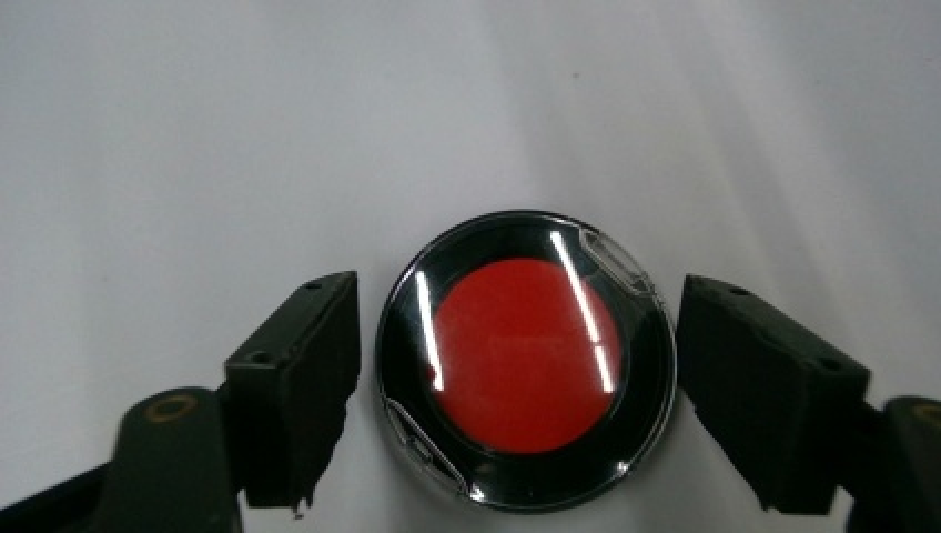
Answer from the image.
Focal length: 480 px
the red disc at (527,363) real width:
0.037m
